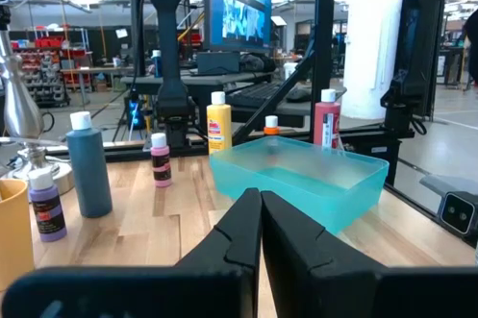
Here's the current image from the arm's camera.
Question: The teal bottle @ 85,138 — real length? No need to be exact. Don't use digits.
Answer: Seventeen centimetres.

